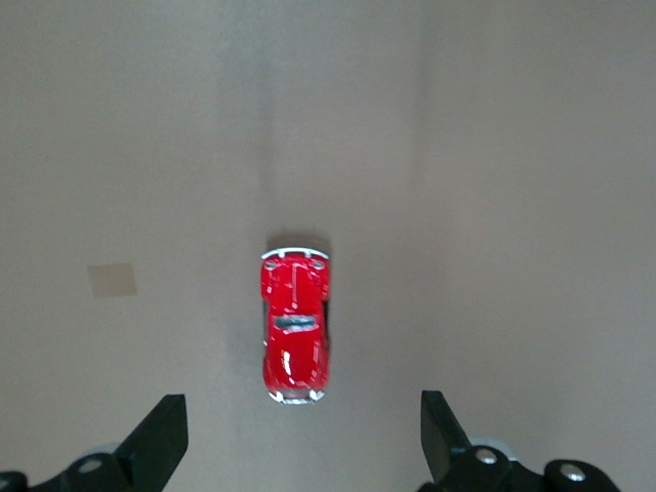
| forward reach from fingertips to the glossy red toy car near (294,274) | 0.093 m |
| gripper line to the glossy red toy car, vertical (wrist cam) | 0.039 m up |
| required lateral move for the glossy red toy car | left |
